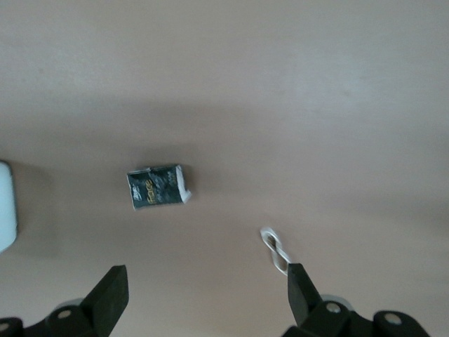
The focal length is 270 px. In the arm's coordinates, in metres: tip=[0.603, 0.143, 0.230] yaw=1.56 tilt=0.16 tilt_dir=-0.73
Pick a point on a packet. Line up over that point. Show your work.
Packet: at (158, 185)
Going straight down, the gripper lands at: (234, 172)
Error right in the image ≈ -0.103 m
Error up in the image ≈ -0.011 m
Image right, in the arm's axes = (cos(yaw), sin(yaw)) = (cos(1.56), sin(1.56)) = (0.011, 1.000)
Image up, in the arm's axes = (-sin(yaw), cos(yaw)) = (-1.000, 0.011)
Move = error right × image right + error up × image up = -0.103 × (0.011, 1.000) + (-0.011) × (-1.000, 0.011) = (0.010, -0.103) m
Goal = tip + move = (0.603, 0.143) + (0.010, -0.103) = (0.613, 0.040) m
Length of the move = √(0.010² + (-0.103)²) = 0.103 m
Lined up to begin with (within 0.02 m)? 0.103 ≥ 0.02, so no
